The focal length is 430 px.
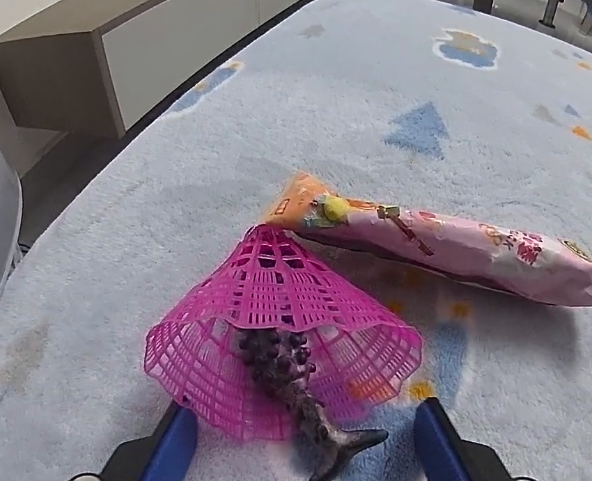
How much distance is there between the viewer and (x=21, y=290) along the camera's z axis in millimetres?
149

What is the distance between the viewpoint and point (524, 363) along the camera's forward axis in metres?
0.129

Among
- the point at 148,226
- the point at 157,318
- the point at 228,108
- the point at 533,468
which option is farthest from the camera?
the point at 228,108

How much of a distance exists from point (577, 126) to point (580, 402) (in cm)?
20.7

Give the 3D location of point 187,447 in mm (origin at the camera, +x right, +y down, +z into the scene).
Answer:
(-30, 55, 103)

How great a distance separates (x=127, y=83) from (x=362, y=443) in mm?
690

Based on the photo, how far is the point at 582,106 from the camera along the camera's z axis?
26.4cm

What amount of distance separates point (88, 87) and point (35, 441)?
2.088 ft

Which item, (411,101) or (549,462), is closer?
(549,462)

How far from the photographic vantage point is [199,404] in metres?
0.110

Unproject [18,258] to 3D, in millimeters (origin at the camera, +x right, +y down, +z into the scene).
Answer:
(-128, 4, 168)

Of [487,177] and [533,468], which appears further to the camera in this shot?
[487,177]

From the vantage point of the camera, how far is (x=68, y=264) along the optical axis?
0.519ft

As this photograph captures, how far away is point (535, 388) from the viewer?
4.81 inches

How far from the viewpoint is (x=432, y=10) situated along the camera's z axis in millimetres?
381

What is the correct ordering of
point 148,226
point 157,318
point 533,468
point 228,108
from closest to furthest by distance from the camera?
point 533,468, point 157,318, point 148,226, point 228,108

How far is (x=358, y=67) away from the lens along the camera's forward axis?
0.885ft

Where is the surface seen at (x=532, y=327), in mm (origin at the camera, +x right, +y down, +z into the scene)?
(87, 30, 138)

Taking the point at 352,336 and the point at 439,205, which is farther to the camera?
the point at 439,205

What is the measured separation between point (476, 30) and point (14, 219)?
0.398 meters

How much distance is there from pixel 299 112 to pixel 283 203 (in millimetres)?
107

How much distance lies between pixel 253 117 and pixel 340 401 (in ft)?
0.524

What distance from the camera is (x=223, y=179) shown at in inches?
7.49
